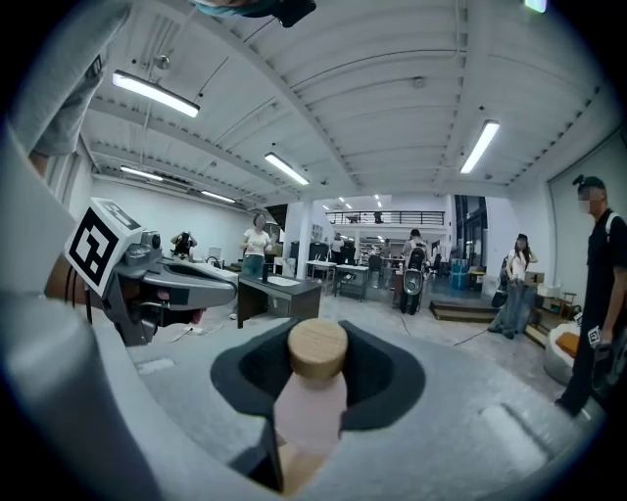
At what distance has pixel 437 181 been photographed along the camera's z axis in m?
2.709

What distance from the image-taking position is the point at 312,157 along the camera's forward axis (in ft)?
8.814

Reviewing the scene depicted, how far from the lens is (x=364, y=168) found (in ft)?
9.491

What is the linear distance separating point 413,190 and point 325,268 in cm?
298.8

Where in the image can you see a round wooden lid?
(318, 347)

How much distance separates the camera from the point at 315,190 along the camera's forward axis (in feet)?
14.195

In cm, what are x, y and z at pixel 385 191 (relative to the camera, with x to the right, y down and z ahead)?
(171.3, -134.7, 338.4)

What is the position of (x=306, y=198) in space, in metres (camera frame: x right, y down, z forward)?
(-0.340, -1.454, 4.438)

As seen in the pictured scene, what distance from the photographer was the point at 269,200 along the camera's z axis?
5.179m

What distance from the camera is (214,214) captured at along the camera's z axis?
195.54 inches

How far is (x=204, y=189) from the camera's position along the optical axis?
4192 millimetres

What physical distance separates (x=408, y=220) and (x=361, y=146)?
3446 mm

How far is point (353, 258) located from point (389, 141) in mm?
3309

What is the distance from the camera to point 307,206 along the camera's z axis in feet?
14.362

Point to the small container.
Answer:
(312, 403)

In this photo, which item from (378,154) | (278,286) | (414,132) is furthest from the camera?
(378,154)

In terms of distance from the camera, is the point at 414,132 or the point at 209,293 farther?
the point at 414,132

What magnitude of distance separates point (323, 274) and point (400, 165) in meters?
3.259
